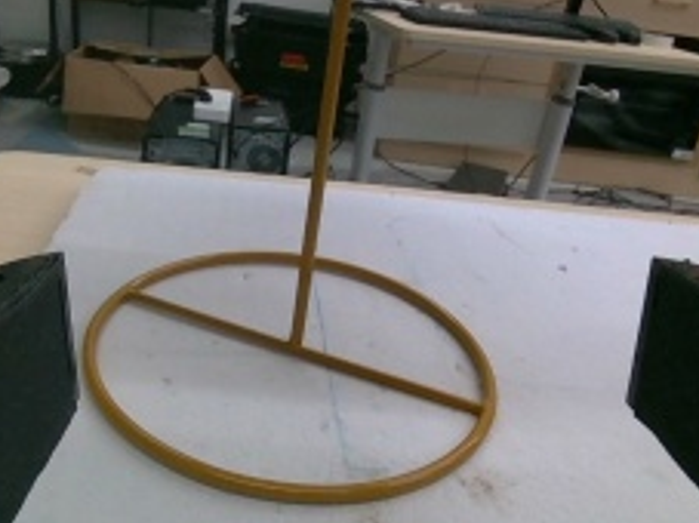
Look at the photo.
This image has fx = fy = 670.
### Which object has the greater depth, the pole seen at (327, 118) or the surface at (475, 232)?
The more distant is the surface at (475, 232).

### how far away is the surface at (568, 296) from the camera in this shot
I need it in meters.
Around 0.36 m.

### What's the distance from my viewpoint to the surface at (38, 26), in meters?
That's 2.94 m.

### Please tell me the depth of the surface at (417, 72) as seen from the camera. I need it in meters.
Around 2.60 m.

